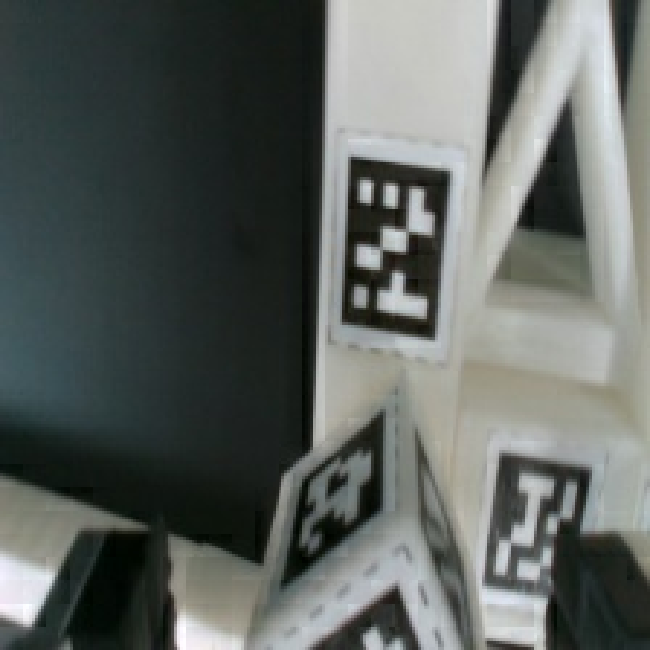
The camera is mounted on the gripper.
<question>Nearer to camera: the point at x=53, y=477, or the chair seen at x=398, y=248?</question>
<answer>the chair seen at x=398, y=248</answer>
